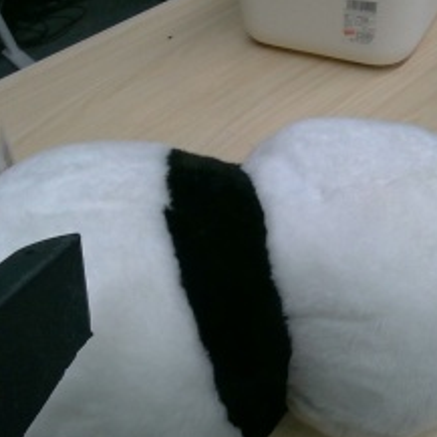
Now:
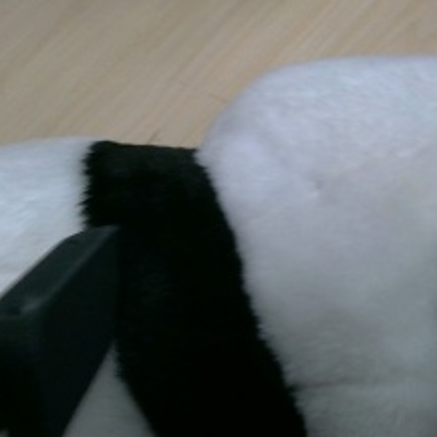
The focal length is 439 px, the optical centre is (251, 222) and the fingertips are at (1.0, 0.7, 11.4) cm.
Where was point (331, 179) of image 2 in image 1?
[331, 189]
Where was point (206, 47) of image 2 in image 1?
[253, 109]
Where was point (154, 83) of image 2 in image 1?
[208, 128]
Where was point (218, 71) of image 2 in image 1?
[260, 128]
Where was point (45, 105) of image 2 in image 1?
[117, 131]
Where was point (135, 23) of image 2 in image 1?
[199, 84]
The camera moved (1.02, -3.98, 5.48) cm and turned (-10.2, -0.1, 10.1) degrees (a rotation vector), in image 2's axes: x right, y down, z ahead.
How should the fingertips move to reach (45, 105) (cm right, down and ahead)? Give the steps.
Match in image 1: (117, 131)
Lens distortion: small
Corrected for the turn = (117, 131) rotated by (10.2, 0.1, -10.1) degrees = (90, 73)
Parallax in x = 90 - 45 = 45 px
Pixels from centre = 90 - 251 = -161 px
Depth = (focal length * move right - pixels from centre * move ahead) / parallax = (439 * 1.02 - (-161) * 5.48) / 45 = (447.78 - (-882.28)) / 45 = 1330.06 / 45 = 29.6 cm
Right of the camera: about -14.1 cm
Down from the camera: about -7.9 cm
From the fingertips = (right, down, depth) - fingertips = (-14.1, -7.9, 29.6) - (1.0, 0.7, 11.4) = (-15.1, -8.6, 18.2) cm
Between the fingers? no
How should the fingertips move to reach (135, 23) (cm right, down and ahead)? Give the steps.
Match in image 1: (199, 84)
Lens distortion: small
Corrected for the turn = (199, 84) rotated by (10.2, 0.1, -10.1) degrees = (164, 5)
Parallax in x = 164 - 135 = 29 px
Pixels from centre = 164 - 251 = -87 px
Depth = (focal length * move right - pixels from centre * move ahead) / parallax = (439 * 1.02 - (-87) * 5.48) / 29 = (447.78 - (-476.76)) / 29 = 924.54 / 29 = 31.9 cm
Right of the camera: about -8.5 cm
Down from the camera: about -14.6 cm
From the fingertips = (right, down, depth) - fingertips = (-8.5, -14.6, 31.9) - (1.0, 0.7, 11.4) = (-9.5, -15.3, 20.5) cm
Between the fingers? no
